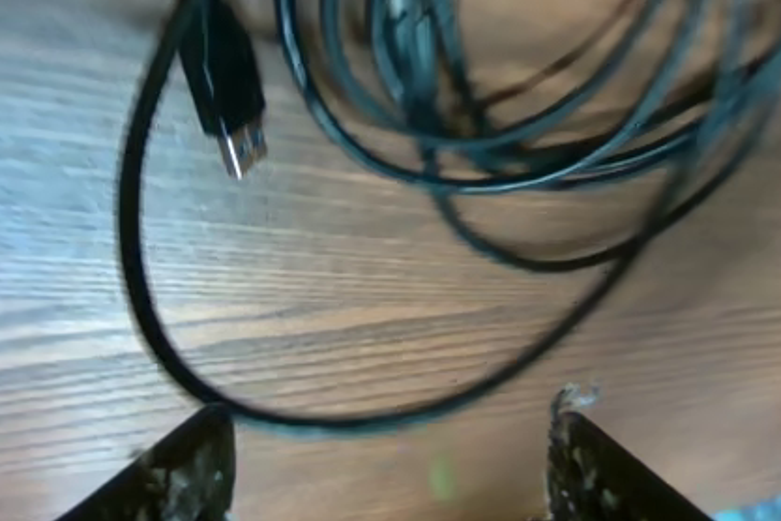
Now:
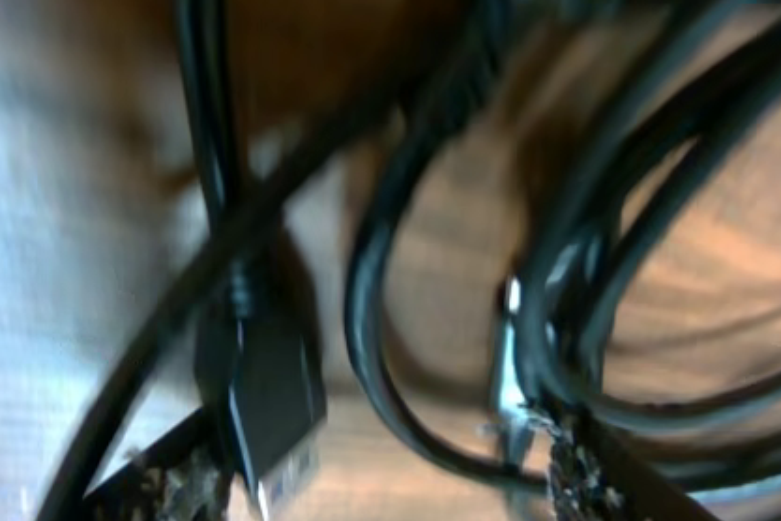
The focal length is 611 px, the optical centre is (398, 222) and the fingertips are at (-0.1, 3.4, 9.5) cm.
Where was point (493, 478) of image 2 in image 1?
[416, 178]
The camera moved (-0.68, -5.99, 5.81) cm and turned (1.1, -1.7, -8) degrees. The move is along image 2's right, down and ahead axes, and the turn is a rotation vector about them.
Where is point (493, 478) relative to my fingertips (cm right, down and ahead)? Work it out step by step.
Match in image 1: (416, 178)
Lens distortion: small
With the camera's turn undone = (416, 178) rotated by (-1.1, 1.7, 8) degrees = (439, 194)
Disparity in y = 194 - 478 = -284 px
Pixels from centre = 194 - 222 = -28 px
Depth = (focal length × move down - pixels from centre × move ahead) / disparity = (611 × (-5.99) - (-28) × 5.81) / (-284) = (-3659.89 - (-162.68)) / (-284) = -3497.21 / (-284) = 12.3 cm
Right of the camera = (x - centre x) × depth / focal length = (493 - 398) × 12.3 / 611 = 1.9 cm
Down from the camera = (y - centre y) × depth / focal length = (478 - 222) × 12.3 / 611 = 5.2 cm
Offset = (right, down, depth) - fingertips = (1.9, 5.2, 12.3) - (-0.1, 3.4, 9.5) = (2.0, 1.8, 2.8) cm
Would the fingertips close on that exact spot? no
